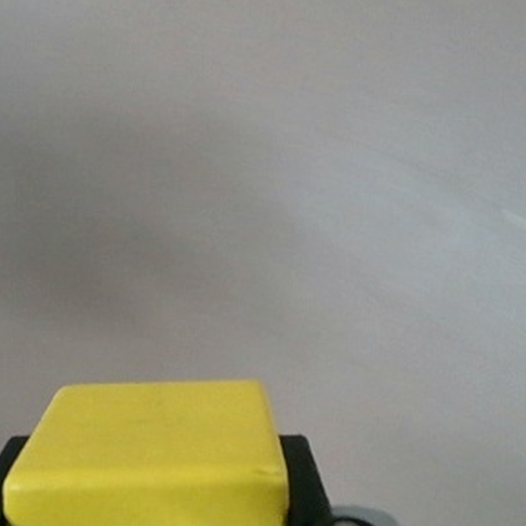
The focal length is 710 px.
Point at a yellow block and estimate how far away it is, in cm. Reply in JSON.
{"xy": [146, 492], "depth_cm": 12.1}
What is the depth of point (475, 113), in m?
0.353
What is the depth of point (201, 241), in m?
0.368
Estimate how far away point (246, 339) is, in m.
0.369
